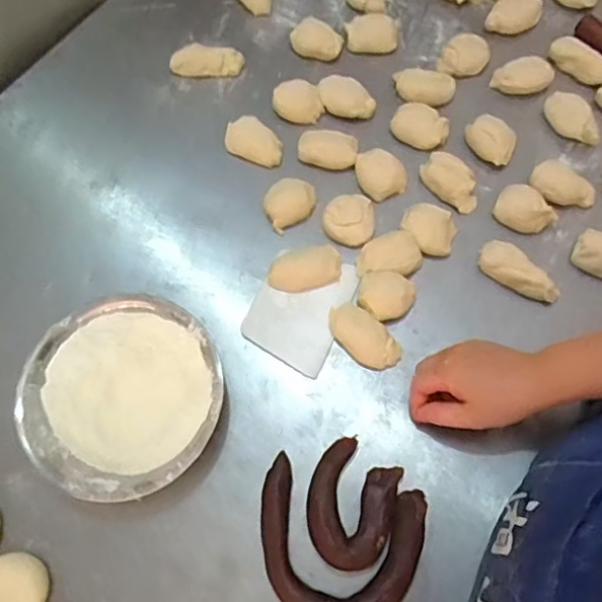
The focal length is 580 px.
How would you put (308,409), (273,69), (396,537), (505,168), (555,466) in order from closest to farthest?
(555,466) → (396,537) → (308,409) → (505,168) → (273,69)

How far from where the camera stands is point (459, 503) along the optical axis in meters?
0.546

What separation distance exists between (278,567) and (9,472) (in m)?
0.282

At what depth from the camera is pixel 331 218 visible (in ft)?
2.096

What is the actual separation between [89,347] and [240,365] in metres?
0.153

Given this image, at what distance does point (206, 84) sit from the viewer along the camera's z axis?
2.437ft

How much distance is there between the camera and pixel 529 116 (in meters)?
0.695

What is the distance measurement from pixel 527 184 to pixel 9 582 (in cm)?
65.1

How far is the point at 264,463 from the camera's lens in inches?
22.01

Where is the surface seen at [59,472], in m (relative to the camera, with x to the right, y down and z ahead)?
(-0.222, 0.158, 0.532)

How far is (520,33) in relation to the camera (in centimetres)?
74.9

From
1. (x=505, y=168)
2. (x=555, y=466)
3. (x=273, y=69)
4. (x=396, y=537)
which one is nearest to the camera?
(x=555, y=466)

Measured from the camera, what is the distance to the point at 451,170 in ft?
2.136

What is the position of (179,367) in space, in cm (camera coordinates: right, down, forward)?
(-11.9, 6.5, 57.0)

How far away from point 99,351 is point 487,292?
41.1cm

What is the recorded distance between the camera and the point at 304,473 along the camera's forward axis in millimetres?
559

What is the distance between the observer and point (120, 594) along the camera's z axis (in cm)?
52.9

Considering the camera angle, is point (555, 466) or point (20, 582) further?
point (20, 582)

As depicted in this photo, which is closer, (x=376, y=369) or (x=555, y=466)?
(x=555, y=466)

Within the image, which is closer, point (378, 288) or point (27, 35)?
point (378, 288)

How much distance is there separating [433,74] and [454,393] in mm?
403

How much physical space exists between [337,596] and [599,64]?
67.1 cm

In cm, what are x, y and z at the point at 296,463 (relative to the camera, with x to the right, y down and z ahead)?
(-0.4, 15.8, 56.2)
